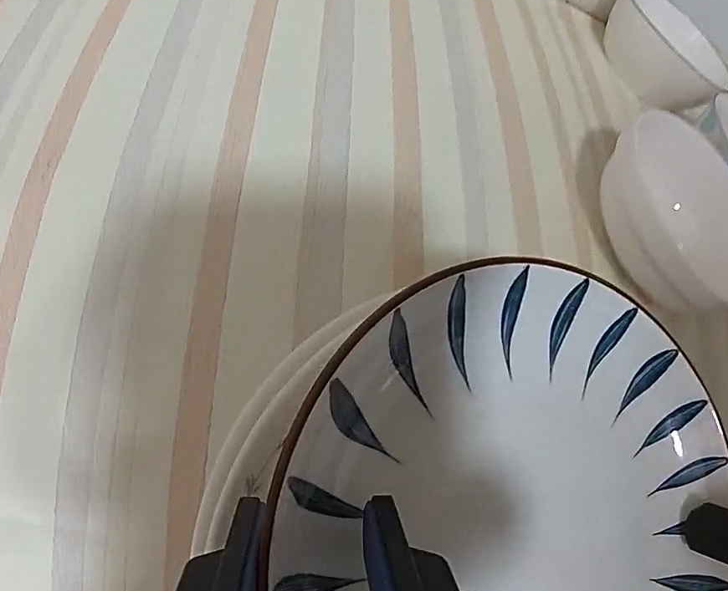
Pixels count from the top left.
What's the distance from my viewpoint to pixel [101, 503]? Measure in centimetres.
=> Around 14.5 cm.
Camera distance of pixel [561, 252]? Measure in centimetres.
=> Around 24.4 cm.
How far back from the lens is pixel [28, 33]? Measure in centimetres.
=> The camera is 20.4 cm from pixel [28, 33].
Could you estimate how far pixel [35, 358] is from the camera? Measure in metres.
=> It's 0.155 m away.
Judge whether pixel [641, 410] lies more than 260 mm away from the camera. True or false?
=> false
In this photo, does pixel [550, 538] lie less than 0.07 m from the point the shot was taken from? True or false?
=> false
